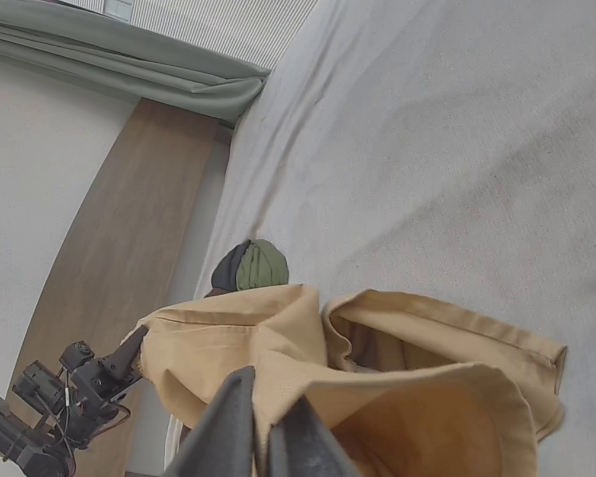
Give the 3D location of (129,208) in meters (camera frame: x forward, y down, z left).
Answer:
(1.000, -0.100, 0.606)

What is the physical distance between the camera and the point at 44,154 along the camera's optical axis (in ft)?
3.033

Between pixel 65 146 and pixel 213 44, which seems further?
pixel 213 44

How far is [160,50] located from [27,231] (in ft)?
2.811

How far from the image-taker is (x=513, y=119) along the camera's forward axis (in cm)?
20.3

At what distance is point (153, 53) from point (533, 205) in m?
1.311

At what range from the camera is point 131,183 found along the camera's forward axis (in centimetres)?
103.6

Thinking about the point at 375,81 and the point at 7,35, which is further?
the point at 7,35

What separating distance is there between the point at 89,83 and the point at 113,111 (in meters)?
0.190

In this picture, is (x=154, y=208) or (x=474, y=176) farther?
(x=154, y=208)

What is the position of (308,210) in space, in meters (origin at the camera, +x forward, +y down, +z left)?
(0.471, -0.042, -0.016)

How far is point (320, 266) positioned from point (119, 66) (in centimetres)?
120.8

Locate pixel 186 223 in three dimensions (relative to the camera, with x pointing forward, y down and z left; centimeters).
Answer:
(109.4, -5.4, 41.5)

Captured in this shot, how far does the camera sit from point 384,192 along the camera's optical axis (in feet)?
1.072

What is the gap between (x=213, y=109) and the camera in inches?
47.31

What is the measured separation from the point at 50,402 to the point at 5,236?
2.786ft

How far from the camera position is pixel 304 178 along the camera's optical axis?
0.518 m

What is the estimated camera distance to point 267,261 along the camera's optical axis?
50.5 centimetres

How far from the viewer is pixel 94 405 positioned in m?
0.295

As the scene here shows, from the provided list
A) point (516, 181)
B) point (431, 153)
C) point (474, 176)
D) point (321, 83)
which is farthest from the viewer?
point (321, 83)

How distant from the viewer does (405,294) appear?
20.9cm

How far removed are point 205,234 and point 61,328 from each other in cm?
61.1

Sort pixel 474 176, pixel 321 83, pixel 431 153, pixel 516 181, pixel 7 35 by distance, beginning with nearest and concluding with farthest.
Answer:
pixel 516 181, pixel 474 176, pixel 431 153, pixel 321 83, pixel 7 35
